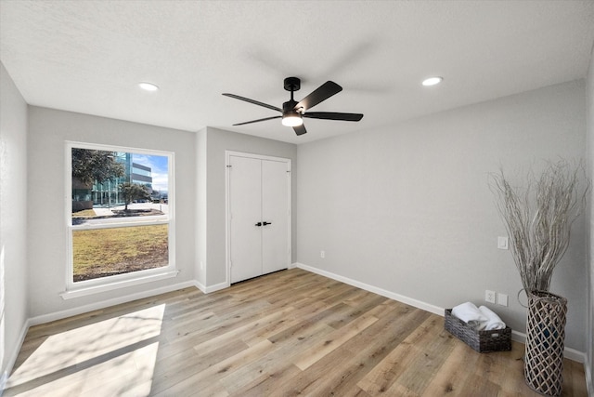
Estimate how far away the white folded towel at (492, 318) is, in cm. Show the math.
Edges: (484, 305), (490, 330)
True size ≈ 24.5 cm
Apparent size = sqrt((490 - 484)^2 + (330 - 305)^2) = 26 px
Focal length ≈ 250 px
Depth = focal length * true size / apparent size = 250 * 24.5 / 26 = 235.6 cm
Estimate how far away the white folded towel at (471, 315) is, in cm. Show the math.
Edges: (456, 305), (485, 325)
True size ≈ 35.3 cm
Apparent size = sqrt((485 - 456)^2 + (325 - 305)^2) = 35 px
Depth = focal length * true size / apparent size = 250 * 35.3 / 35 = 252.1 cm
